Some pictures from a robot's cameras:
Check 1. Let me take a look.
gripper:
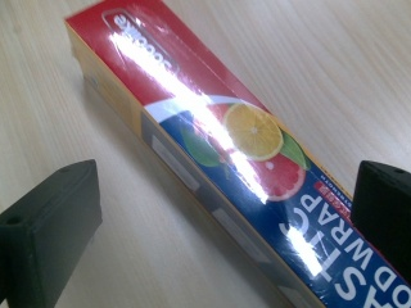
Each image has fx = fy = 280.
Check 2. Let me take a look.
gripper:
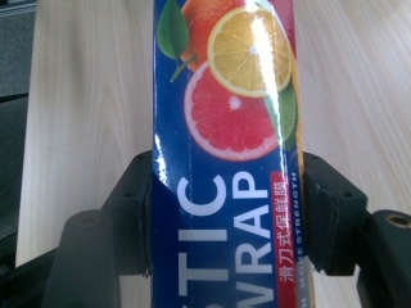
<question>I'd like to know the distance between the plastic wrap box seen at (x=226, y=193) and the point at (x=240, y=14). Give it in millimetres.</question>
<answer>50 millimetres</answer>
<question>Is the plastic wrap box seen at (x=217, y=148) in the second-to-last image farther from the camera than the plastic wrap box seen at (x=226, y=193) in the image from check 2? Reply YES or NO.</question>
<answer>YES</answer>
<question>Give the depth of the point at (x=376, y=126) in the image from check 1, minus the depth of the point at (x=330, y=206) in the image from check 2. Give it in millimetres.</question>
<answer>156 millimetres</answer>
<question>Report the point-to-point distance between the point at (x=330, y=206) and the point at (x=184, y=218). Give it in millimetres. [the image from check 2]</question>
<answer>35 millimetres</answer>
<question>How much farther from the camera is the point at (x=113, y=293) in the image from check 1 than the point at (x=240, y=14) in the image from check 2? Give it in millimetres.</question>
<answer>71 millimetres</answer>
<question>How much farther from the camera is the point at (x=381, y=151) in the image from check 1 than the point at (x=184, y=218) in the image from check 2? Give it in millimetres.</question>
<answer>148 millimetres</answer>
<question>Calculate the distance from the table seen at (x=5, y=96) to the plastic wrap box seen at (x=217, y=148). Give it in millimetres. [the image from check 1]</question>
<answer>140 millimetres</answer>
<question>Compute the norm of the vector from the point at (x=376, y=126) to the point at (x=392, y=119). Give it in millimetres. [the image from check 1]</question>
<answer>17 millimetres</answer>
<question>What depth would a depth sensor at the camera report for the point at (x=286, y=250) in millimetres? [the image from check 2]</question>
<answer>66 millimetres</answer>
